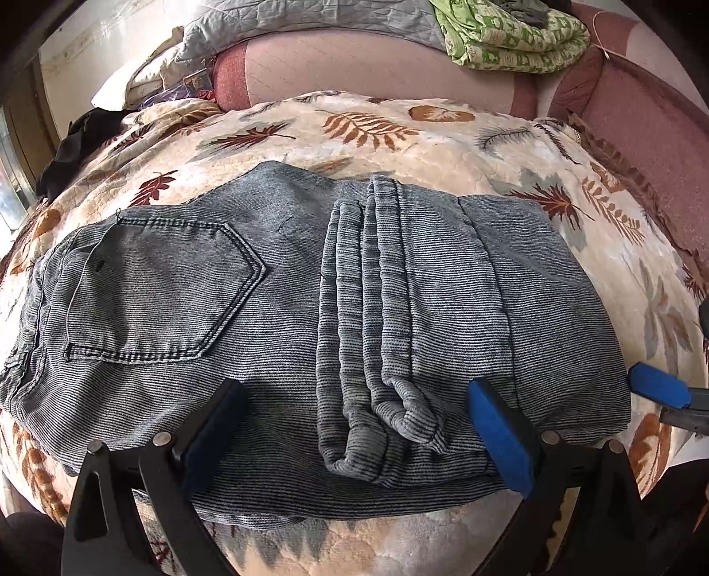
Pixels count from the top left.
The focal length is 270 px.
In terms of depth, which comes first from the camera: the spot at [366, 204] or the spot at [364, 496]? the spot at [364, 496]
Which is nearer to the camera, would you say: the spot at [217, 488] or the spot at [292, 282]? the spot at [217, 488]
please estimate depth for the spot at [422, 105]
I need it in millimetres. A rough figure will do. 406 mm
